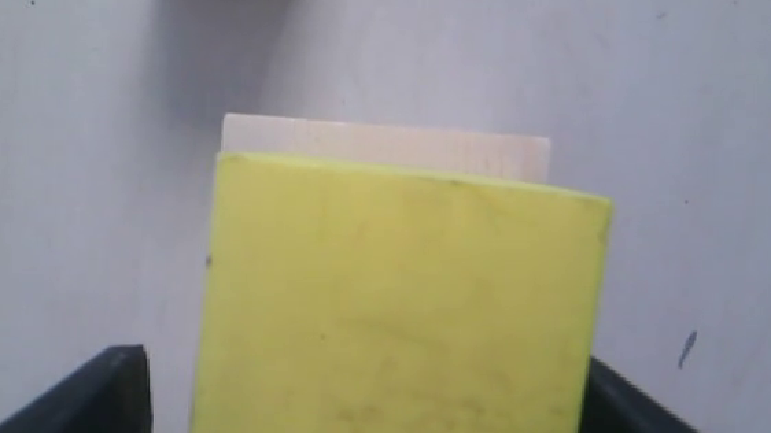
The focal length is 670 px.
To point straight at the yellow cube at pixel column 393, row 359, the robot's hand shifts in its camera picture up.
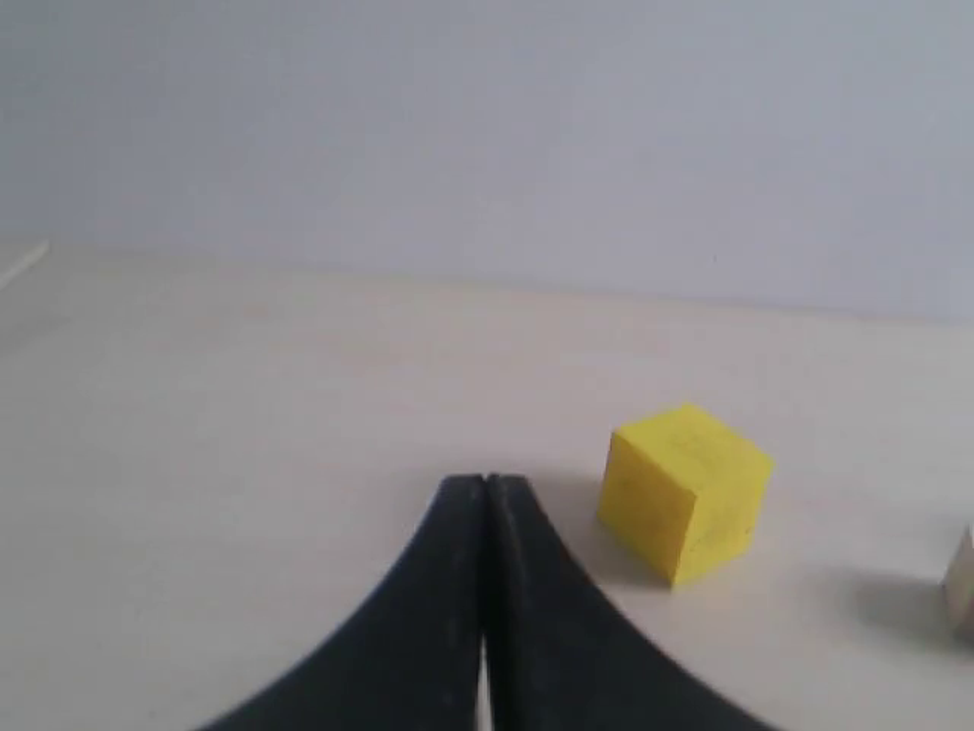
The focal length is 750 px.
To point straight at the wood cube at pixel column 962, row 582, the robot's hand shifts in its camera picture down.
